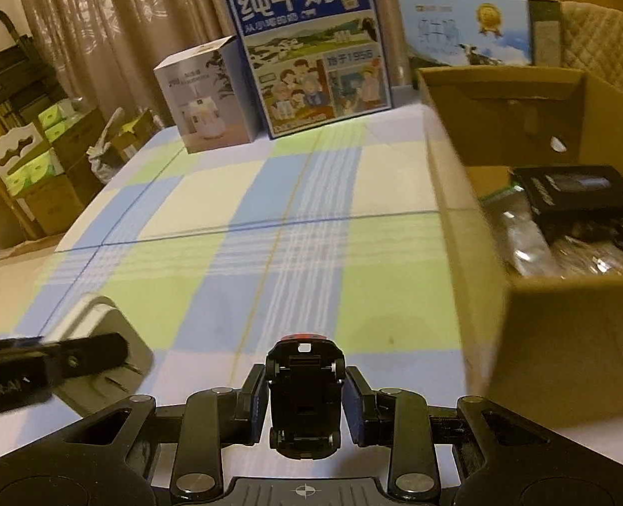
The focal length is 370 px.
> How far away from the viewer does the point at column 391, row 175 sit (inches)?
about 17.9 in
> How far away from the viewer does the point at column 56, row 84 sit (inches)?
about 62.7 in
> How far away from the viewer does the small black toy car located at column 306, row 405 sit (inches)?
about 5.3 in
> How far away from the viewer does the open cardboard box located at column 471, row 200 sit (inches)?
about 6.4 in
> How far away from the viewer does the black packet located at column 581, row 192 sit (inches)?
about 10.9 in
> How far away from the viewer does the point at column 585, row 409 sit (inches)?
about 6.2 in
